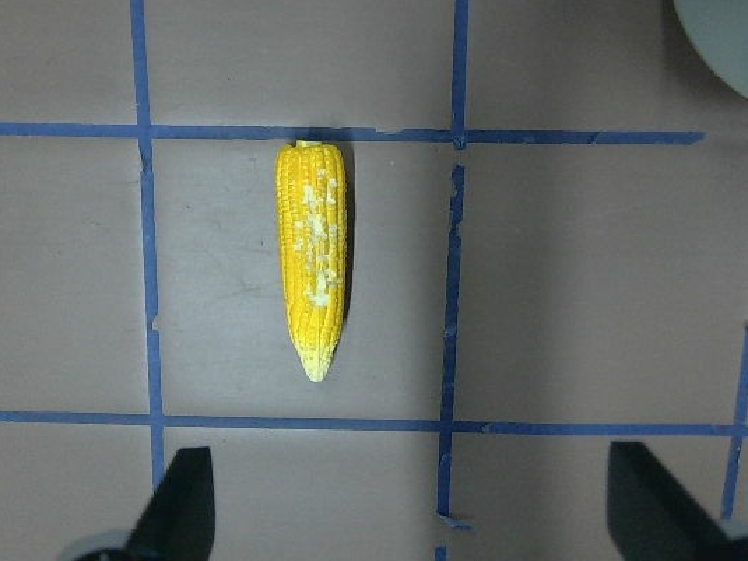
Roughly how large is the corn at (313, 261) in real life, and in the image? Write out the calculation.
Real size ≈ 18.1 cm
Edge pixels: (308, 141), (318, 380)
Size in pixels = √((318 − 308)² + (380 − 141)²) = 239 px
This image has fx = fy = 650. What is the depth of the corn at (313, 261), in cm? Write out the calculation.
Distance from the camera = focal length × real size / size in pixels = 650 × 18.1 / 239 = 49.2 cm
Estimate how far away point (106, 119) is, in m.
0.49
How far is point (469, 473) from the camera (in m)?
0.54
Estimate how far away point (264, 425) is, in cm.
53.5
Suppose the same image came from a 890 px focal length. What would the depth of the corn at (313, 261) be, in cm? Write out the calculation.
Distance from the camera = focal length × real size / size in pixels = 890 × 18.1 / 239 = 67.4 cm
